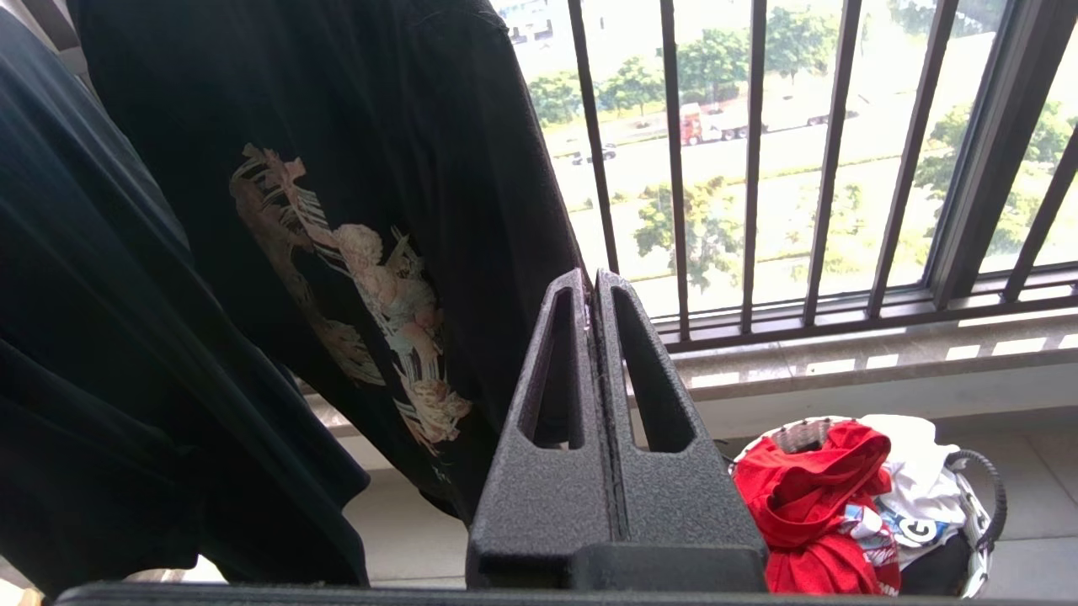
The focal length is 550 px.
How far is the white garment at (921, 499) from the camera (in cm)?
84.7
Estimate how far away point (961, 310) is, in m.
1.09
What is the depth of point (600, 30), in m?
0.80
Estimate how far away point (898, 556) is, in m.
0.76
